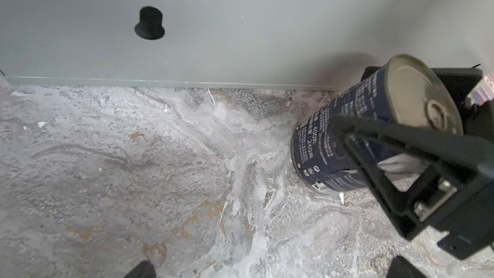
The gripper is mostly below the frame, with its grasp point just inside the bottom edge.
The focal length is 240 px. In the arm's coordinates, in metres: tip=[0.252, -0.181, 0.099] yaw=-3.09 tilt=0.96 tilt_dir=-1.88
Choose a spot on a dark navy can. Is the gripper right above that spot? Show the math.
Dark navy can: at (321, 142)
Spot straight below the gripper: (210, 262)
Offset right in the image ≈ 0.071 m
Offset up in the image ≈ 0.078 m
Image right, in the arm's axes = (cos(yaw), sin(yaw)) = (cos(-3.09), sin(-3.09)) = (-0.999, -0.052)
Image up, in the arm's axes = (-sin(yaw), cos(yaw)) = (0.052, -0.999)
Move = offset right * image right + offset up * image up = 0.071 * (-0.999, -0.052) + 0.078 * (0.052, -0.999) = (-0.067, -0.082) m
Target = tip + move = (0.252, -0.181) + (-0.067, -0.082) = (0.185, -0.263) m
Distance to move = sqrt((-0.067)^2 + (-0.082)^2) = 0.106 m
Lined up (within 0.02 m)? 0.106 >= 0.02, so no
